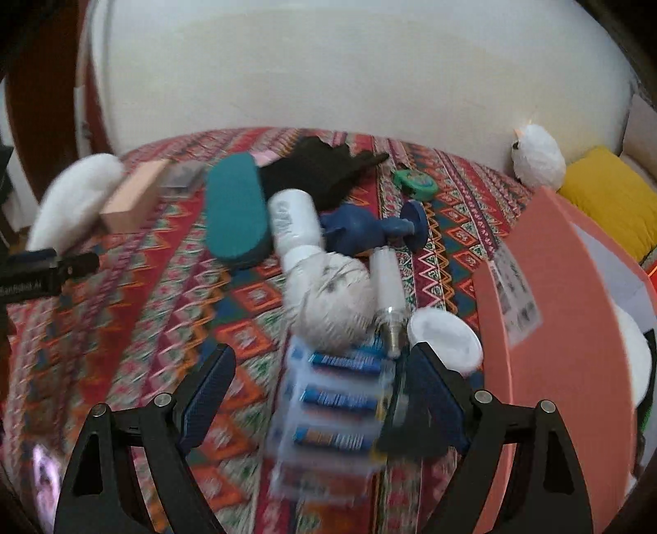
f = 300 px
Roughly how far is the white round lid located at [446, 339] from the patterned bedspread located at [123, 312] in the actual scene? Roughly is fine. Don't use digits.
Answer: twenty-eight centimetres
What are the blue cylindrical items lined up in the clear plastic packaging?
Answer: They appear to be batteries.
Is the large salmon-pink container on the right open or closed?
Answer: The container is open at the top.
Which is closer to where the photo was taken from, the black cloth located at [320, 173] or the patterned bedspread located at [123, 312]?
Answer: the patterned bedspread
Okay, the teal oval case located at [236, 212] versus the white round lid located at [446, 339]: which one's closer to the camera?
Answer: the white round lid
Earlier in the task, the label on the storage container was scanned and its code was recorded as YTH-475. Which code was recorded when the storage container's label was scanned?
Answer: YTH-475
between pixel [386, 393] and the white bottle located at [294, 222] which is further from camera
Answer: the white bottle located at [294, 222]
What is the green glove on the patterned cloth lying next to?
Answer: The glove is black, not green; it lies beside the teal case.
